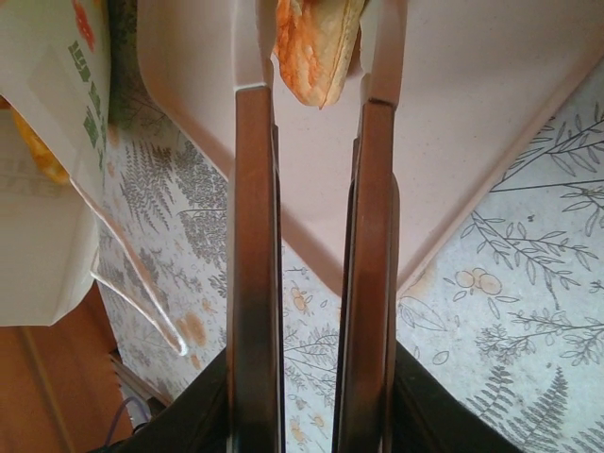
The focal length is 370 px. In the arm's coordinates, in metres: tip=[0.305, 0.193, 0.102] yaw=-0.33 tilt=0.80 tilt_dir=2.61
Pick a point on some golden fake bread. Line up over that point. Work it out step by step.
Golden fake bread: at (317, 30)
Spot straight below the gripper: (463, 254)
Offset right in the picture ~ -0.039 m
Offset up in the picture ~ 0.086 m
Picture right, in the arm's axes = (cos(yaw), sin(yaw)) = (cos(-0.33), sin(-0.33)) = (0.946, -0.324)
Picture up, in the arm's axes = (-sin(yaw), cos(yaw)) = (0.324, 0.946)
Move = offset right * picture right + offset up * picture up = -0.039 * (0.946, -0.324) + 0.086 * (0.324, 0.946) = (-0.009, 0.094) m
Target = tip + move = (0.305, 0.193) + (-0.009, 0.094) = (0.296, 0.287) m
Distance to move = sqrt((-0.009)**2 + 0.094**2) = 0.094 m
Lined up to begin with (within 0.02 m)? 0.094 >= 0.02, so no
